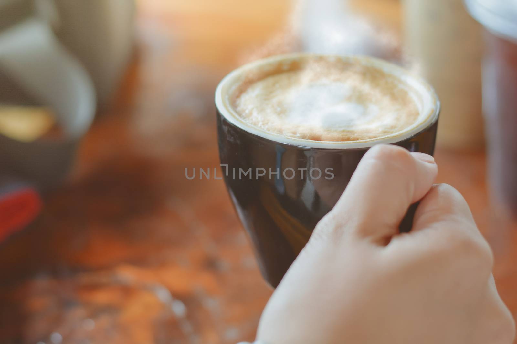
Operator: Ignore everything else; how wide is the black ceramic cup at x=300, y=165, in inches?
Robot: 3.5 inches.
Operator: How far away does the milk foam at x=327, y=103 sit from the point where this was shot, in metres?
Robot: 0.297 metres.
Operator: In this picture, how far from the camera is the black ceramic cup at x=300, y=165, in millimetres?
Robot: 259 millimetres.
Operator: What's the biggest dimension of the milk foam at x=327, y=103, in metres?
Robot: 0.077 metres.
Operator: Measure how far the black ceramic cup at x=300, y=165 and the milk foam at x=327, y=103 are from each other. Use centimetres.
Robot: 4.9 centimetres.
